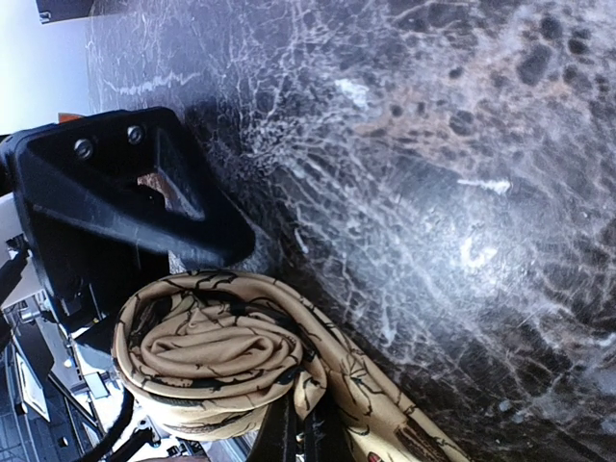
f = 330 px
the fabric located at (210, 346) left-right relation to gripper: left
